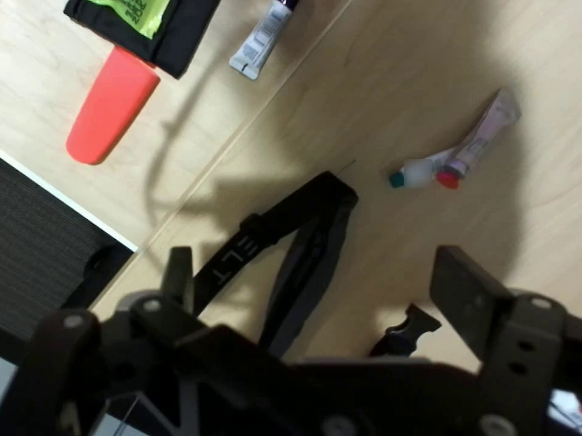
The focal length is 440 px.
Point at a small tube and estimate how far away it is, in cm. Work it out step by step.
Location: (502, 114)
Opposite edges: (446, 187), (513, 98)
Size in pixels = sqrt((513 - 446)^2 + (187 - 98)^2) = 111 px
Physical size ≈ 8.2 cm
Distance from the camera = focal length * physical size / size in pixels = 440 * 8.2 / 111 = 32.5 cm
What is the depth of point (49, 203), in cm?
116.3
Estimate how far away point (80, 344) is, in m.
0.098
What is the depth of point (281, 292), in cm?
39.2
